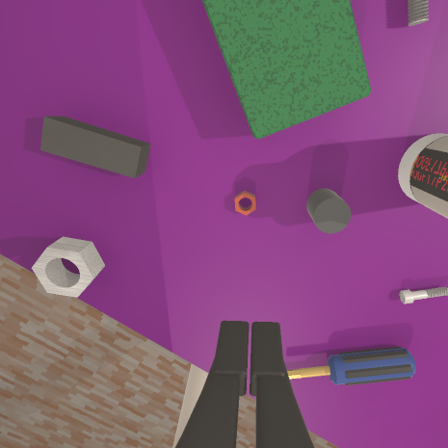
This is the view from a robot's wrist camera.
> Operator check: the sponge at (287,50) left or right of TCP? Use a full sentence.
In this image, the sponge at (287,50) sits on the gripper's right.
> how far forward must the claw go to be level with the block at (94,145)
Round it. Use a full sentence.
For the fingertips to be even with the block at (94,145), the arm must advance 10 centimeters.
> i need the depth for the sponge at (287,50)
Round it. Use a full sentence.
The depth of the sponge at (287,50) is 14 centimeters.
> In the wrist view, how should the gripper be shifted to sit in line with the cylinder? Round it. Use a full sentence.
In the wrist camera view, aligning the jaws with the cylinder takes a move of 4 centimeters right and 1 centimeter up.
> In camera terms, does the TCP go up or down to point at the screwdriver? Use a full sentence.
In image space, the end effector points at the screwdriver after moving down.
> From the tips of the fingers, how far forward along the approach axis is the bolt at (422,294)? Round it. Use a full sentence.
The approach-axis offset between the TCP and the bolt at (422,294) is 11 centimeters.
